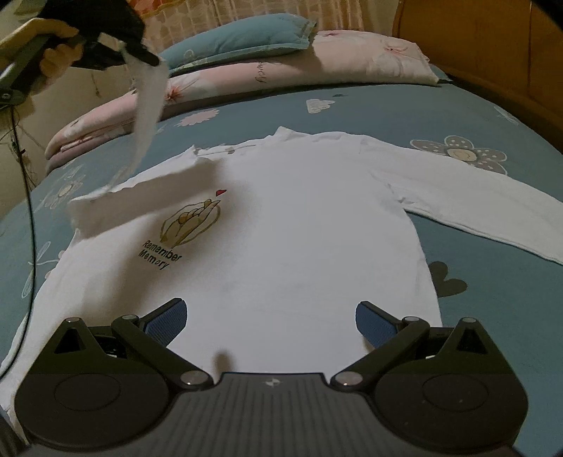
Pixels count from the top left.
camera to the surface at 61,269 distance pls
~11.6 inches
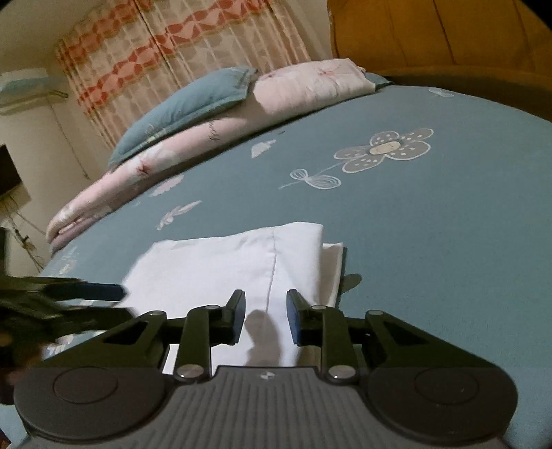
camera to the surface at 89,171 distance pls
~92.1 inches
